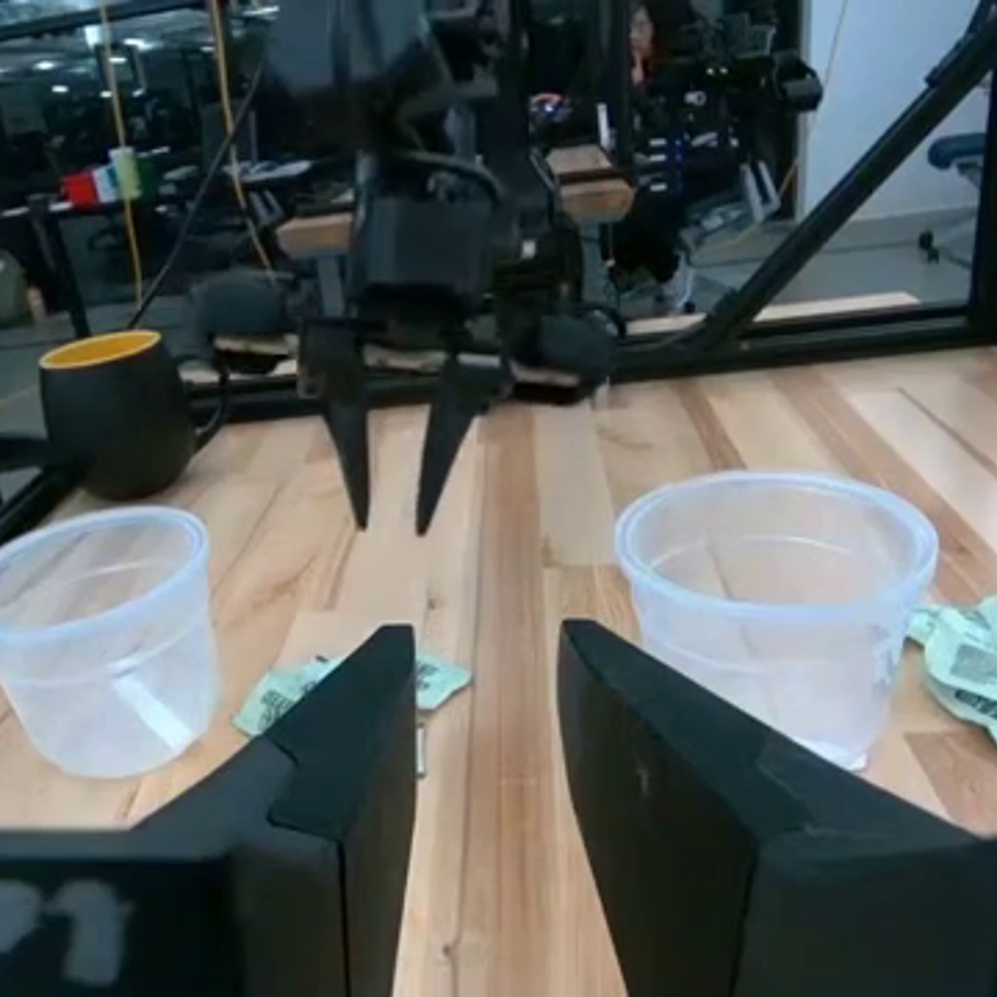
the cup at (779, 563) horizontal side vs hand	Right.
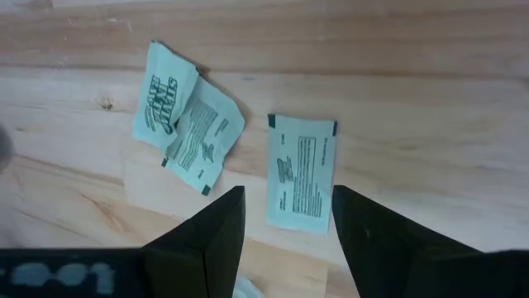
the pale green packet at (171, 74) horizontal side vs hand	Left.
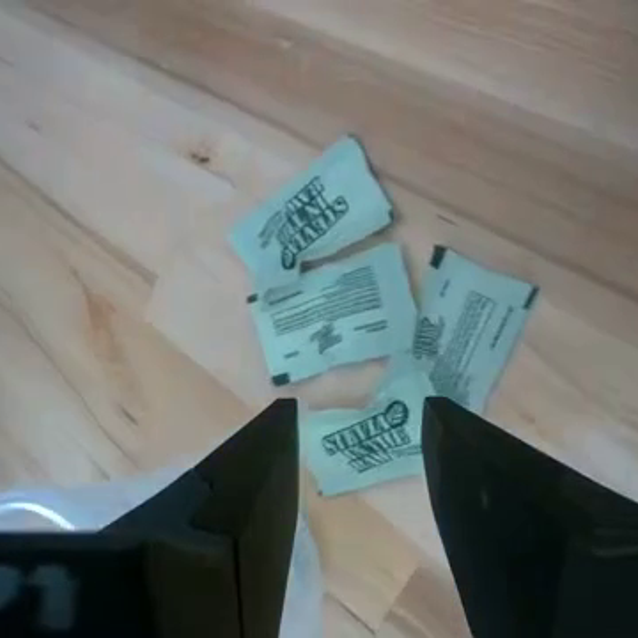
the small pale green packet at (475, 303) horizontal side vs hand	Right.
